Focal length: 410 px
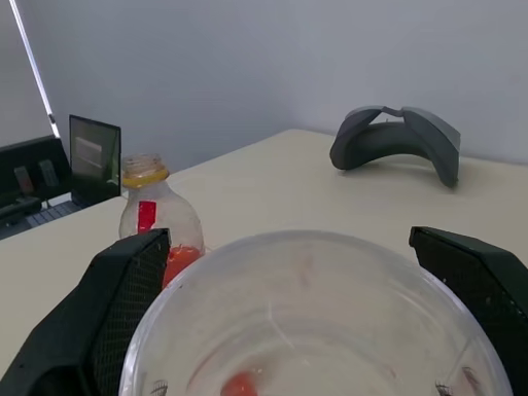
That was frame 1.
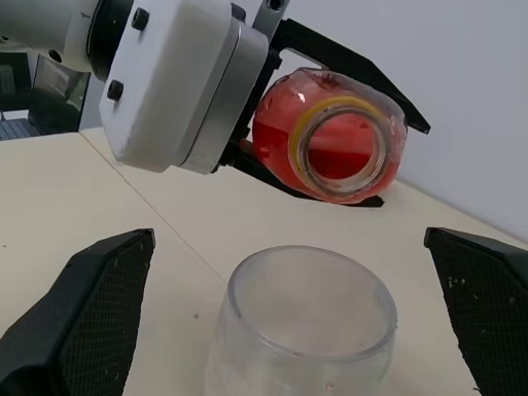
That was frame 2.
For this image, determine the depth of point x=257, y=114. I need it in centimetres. 15.1 cm
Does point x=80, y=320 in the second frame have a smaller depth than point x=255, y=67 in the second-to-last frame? yes
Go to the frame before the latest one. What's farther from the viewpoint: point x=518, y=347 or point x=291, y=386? point x=291, y=386
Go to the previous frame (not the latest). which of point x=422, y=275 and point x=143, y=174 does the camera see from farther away point x=143, y=174
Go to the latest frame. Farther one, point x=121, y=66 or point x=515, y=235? point x=515, y=235
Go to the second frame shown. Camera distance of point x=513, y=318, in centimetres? 7.1 cm
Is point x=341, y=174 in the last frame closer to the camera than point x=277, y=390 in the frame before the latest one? no
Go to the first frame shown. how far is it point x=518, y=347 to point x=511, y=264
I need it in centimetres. 1.6 cm
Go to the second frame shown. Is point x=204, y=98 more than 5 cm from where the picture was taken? yes
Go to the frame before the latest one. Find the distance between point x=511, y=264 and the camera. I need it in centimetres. 7.5 cm
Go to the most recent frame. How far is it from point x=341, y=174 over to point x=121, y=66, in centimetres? 8.1 cm
